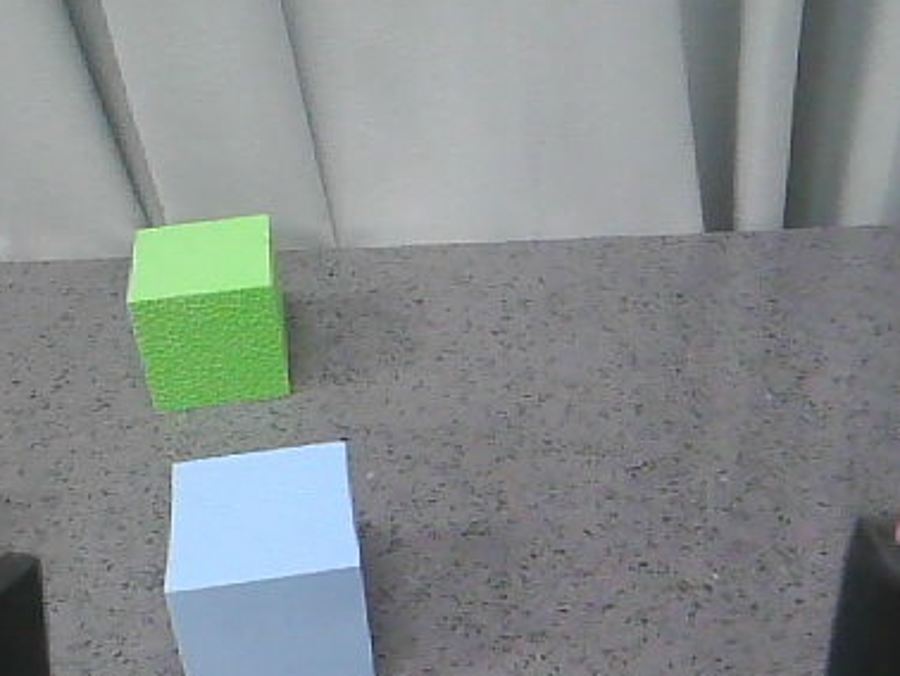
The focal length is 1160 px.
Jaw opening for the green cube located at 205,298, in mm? Around 62mm, I'd say.
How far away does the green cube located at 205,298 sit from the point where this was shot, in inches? Approximately 19.2in.
